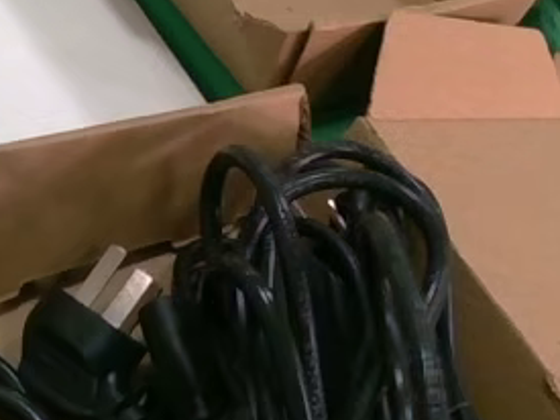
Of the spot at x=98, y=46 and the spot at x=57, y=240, the spot at x=57, y=240 is higher.
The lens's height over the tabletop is twenty-five centimetres.
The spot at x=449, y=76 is four centimetres above the tabletop.
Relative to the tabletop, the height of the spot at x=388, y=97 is four centimetres.
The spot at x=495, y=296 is four centimetres above the tabletop.
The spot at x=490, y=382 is two centimetres above the tabletop.
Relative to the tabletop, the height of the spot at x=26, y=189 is five centimetres.
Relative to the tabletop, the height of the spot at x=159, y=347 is four centimetres.
